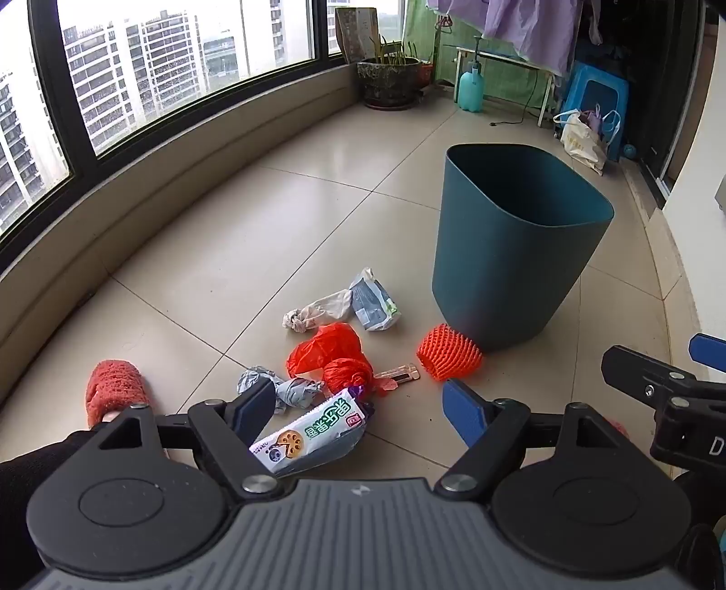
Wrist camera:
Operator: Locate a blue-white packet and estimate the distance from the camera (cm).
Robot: (375, 302), 60.9 cm
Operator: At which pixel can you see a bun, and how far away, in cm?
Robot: No bun in this image
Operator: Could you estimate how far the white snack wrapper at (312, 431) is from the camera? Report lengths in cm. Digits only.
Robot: 41.9
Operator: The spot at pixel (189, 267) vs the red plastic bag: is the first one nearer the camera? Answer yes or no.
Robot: No
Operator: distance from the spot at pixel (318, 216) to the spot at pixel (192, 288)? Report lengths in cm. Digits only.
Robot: 36.2
